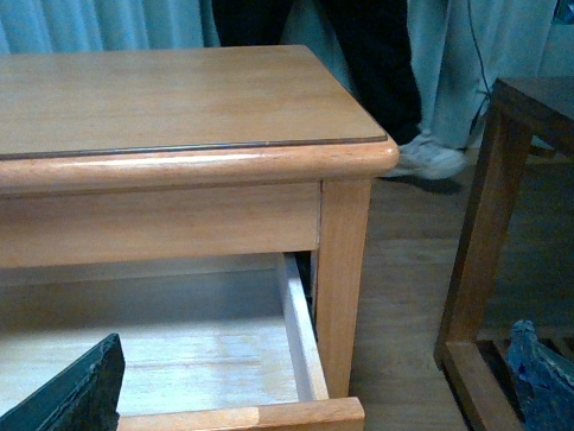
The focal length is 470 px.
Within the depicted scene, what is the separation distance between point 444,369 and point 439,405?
0.228 feet

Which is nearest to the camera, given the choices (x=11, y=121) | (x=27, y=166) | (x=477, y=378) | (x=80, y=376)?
(x=80, y=376)

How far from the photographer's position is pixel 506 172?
0.612 metres

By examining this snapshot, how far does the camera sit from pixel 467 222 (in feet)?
2.181

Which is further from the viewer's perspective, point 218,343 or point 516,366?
point 218,343

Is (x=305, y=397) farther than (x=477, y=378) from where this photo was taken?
No

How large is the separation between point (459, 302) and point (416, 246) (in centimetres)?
39.2

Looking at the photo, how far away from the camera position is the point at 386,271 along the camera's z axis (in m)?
1.014

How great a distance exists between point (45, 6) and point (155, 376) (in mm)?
950

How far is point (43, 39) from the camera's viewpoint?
1.036m

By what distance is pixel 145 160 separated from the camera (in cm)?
31.5

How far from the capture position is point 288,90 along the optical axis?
0.461 metres

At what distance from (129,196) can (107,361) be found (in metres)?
0.256

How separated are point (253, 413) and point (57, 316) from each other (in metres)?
0.309

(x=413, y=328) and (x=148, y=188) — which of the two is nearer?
(x=148, y=188)

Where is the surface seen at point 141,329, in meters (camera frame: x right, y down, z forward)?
(-0.139, 0.109, 0.442)

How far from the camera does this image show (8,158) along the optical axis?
0.308m

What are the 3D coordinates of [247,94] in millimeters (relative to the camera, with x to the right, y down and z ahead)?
(-38, -114, 452)

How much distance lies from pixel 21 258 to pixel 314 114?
253 mm

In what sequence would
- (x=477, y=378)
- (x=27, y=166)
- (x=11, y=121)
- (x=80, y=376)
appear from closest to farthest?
1. (x=80, y=376)
2. (x=27, y=166)
3. (x=11, y=121)
4. (x=477, y=378)

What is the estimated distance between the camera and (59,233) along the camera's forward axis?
1.109ft

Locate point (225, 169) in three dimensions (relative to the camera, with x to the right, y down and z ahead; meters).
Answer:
(-0.042, -0.031, 0.322)

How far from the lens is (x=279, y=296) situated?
0.480m
